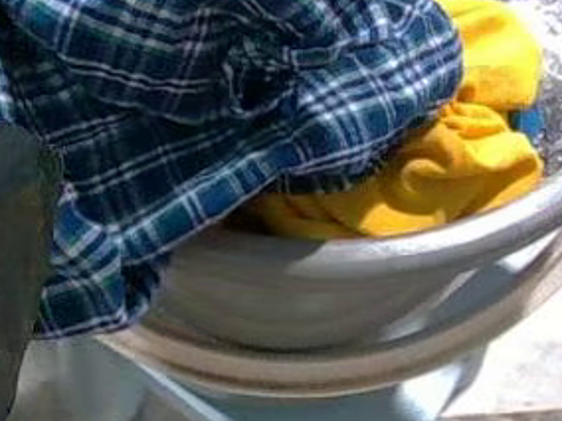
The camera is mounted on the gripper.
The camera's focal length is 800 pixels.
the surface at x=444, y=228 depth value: 11.1 in
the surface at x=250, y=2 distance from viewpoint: 8.8 in
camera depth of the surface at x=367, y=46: 10.0 in
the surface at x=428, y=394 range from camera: 22.7 in
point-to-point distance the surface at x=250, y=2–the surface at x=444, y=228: 4.3 in
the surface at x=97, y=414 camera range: 30.8 in
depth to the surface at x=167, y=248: 9.8 in
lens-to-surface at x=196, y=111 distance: 9.7 in
